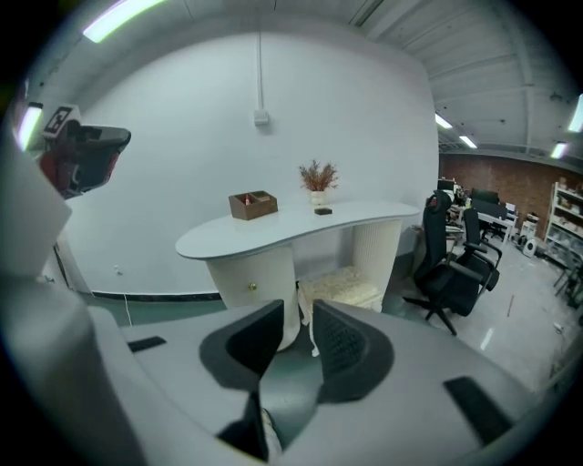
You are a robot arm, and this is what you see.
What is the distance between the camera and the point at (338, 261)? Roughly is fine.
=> 1.25 m
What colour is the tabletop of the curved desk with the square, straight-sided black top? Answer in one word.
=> White
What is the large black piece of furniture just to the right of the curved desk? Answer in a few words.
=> A black office chair
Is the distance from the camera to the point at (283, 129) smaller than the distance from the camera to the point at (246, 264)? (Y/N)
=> N
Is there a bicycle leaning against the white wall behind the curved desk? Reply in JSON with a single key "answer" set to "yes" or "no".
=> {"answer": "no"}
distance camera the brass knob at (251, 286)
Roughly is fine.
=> 0.45 m
